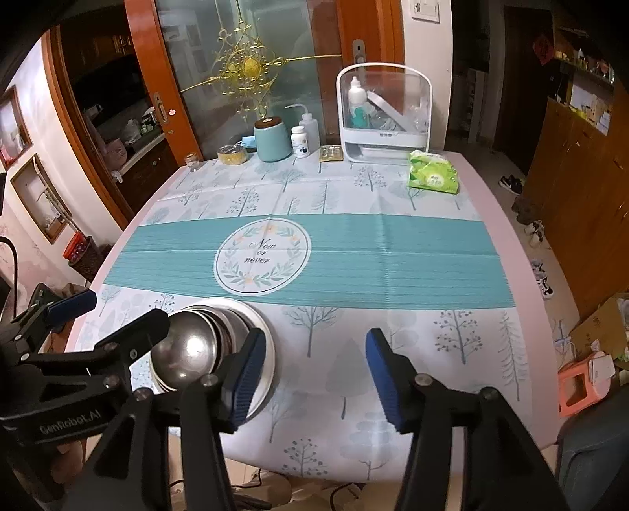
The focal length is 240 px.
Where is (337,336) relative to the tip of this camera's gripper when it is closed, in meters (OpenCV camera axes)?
(0.032, 0.062, 0.218)

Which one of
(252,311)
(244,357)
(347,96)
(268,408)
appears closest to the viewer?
(244,357)

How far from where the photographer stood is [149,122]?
1.39 metres

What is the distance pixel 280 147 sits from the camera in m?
0.69

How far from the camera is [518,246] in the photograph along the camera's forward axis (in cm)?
39.8

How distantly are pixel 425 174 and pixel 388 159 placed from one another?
0.482 ft

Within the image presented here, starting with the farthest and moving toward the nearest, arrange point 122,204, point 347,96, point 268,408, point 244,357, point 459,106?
point 459,106, point 122,204, point 347,96, point 268,408, point 244,357

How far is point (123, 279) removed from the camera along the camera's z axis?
48.4cm

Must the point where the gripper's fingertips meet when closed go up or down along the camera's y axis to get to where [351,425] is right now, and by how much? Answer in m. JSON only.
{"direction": "down", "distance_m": 0.165}

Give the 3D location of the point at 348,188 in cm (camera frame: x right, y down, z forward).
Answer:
(8.1, -20.6, 57.4)

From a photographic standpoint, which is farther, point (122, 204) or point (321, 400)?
point (122, 204)

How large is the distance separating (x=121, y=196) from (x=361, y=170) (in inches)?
57.98

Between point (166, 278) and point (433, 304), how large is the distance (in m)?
0.54

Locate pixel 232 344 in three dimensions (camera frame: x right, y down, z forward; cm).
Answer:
(-10.7, 9.6, 28.7)

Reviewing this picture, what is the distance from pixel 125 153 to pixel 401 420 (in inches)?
76.93

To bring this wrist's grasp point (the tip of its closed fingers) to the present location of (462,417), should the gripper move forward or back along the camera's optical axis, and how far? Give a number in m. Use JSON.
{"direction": "back", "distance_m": 0.064}

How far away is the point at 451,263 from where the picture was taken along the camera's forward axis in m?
0.40

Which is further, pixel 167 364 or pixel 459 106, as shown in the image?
pixel 459 106

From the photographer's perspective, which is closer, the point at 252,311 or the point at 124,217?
the point at 252,311

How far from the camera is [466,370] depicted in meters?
0.28

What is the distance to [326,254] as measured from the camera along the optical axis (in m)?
0.45

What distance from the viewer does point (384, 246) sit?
0.44m

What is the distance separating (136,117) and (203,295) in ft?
7.18

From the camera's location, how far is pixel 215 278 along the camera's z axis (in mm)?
445

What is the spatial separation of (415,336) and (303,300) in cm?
18.8

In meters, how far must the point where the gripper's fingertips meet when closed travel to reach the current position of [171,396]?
0.08

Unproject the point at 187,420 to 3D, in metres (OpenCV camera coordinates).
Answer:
(-0.043, 0.050, 0.060)
